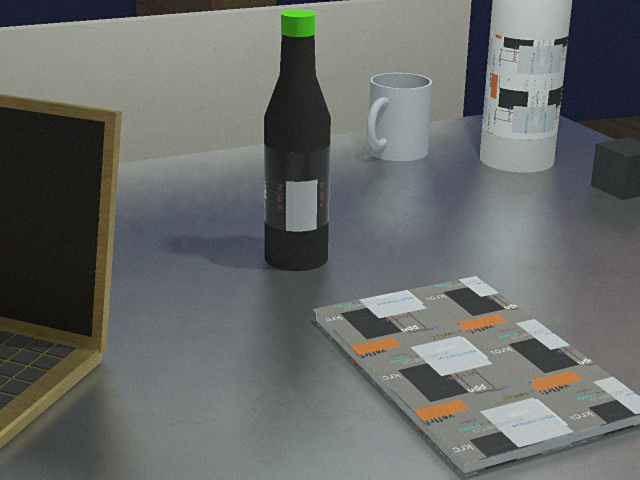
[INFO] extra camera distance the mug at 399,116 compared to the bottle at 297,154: 30.6 centimeters
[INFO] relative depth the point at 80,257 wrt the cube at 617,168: -34.3 centimeters
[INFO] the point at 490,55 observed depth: 120.2 centimeters
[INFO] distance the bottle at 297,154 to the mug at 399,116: 33.3 centimeters
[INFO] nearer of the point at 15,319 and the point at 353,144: the point at 15,319
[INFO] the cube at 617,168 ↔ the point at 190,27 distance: 60.9 centimeters
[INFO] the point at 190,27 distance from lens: 142.4 centimeters
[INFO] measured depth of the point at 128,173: 119.7 centimeters
